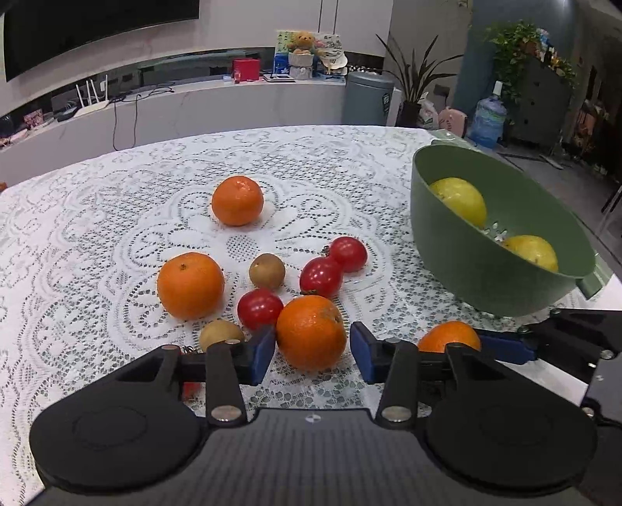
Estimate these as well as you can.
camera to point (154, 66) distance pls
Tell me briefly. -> Maybe 118.5 cm.
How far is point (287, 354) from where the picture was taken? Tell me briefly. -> The camera is 14.6 cm from point (287, 354).
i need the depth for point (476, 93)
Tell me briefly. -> Somewhere near 193.9 cm.
